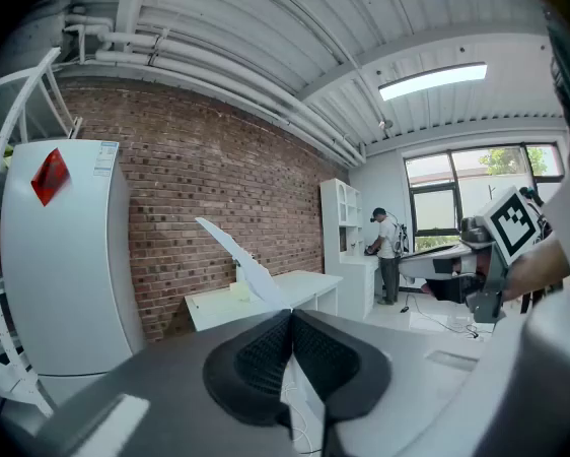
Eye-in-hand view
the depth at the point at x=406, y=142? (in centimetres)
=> ~218 cm.
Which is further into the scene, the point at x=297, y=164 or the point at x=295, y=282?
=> The point at x=297, y=164.
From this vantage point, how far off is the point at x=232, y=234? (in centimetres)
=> ~130 cm.
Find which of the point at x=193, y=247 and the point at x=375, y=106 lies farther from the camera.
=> The point at x=375, y=106.
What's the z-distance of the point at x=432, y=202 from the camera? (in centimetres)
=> ~219 cm.
